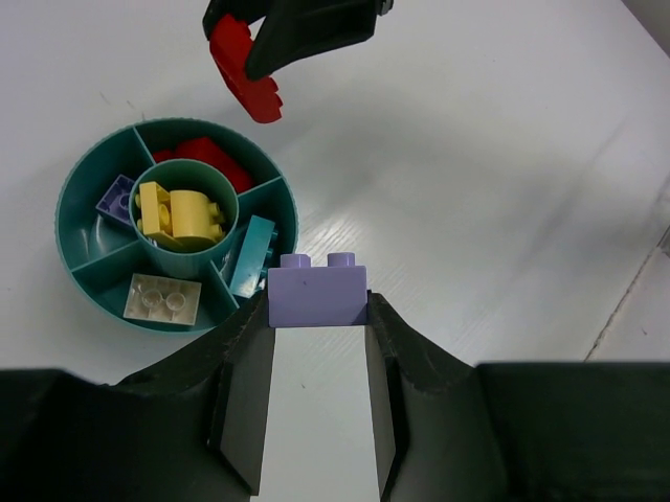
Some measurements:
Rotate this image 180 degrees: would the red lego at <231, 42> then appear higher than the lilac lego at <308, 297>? No.
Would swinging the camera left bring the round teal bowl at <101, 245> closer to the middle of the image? Yes.
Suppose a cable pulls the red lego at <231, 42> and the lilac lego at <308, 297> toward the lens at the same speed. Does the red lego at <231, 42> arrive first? No.
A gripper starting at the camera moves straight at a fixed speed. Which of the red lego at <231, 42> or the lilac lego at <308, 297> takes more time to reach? The red lego.
